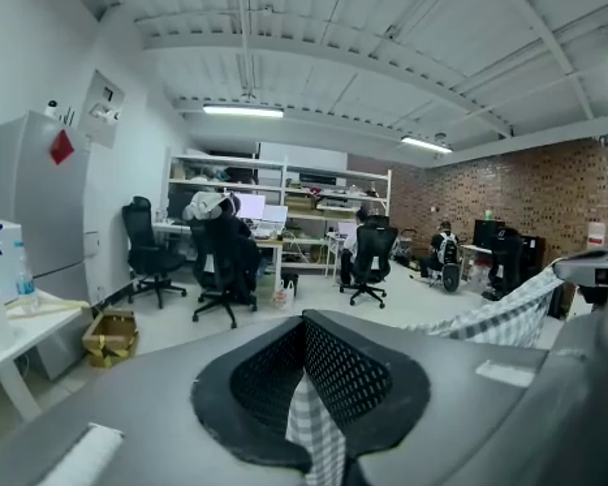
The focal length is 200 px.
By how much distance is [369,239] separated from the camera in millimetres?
2272

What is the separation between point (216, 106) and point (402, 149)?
3781mm

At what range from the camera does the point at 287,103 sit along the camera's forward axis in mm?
2681

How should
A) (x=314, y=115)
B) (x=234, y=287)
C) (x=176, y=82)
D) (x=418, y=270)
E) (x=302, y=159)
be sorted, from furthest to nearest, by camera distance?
(x=302, y=159), (x=418, y=270), (x=314, y=115), (x=176, y=82), (x=234, y=287)

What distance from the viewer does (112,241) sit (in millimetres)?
1437

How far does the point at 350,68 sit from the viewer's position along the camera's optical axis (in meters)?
1.552

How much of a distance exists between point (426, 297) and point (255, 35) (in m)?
3.883

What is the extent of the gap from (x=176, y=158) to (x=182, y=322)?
2459 millimetres

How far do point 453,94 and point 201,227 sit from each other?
3349 millimetres

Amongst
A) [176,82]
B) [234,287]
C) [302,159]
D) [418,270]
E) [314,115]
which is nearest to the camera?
[234,287]

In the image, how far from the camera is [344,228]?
2.985 meters

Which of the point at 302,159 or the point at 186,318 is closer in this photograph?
the point at 186,318

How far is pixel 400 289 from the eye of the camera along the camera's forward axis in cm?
292.5

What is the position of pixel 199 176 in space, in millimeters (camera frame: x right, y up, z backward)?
(-1776, 1097, -2937)

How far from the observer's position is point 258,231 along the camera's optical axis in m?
2.376

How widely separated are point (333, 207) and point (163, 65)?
128.79 inches

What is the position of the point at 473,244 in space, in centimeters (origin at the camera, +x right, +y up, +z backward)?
(289.2, -11.2, -281.4)

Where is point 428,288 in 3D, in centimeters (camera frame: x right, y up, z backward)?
(204.4, -79.3, -296.2)

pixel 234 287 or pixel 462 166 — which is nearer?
pixel 234 287

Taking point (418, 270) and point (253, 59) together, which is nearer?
point (253, 59)

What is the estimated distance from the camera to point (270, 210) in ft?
8.396

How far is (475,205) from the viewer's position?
3046 mm

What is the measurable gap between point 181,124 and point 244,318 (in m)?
3.378
